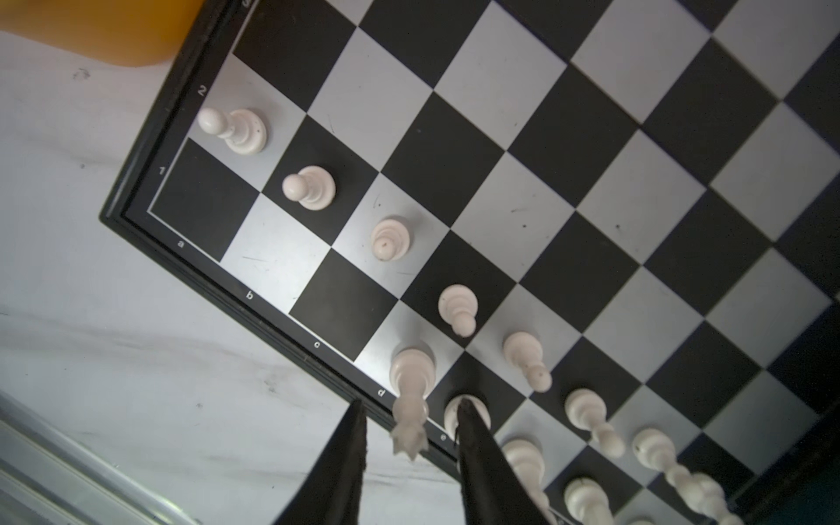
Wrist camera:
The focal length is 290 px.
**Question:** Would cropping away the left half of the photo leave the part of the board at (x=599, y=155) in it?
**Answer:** yes

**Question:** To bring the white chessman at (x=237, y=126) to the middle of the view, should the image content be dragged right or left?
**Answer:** right

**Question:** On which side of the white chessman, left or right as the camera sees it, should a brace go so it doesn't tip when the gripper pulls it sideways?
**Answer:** right

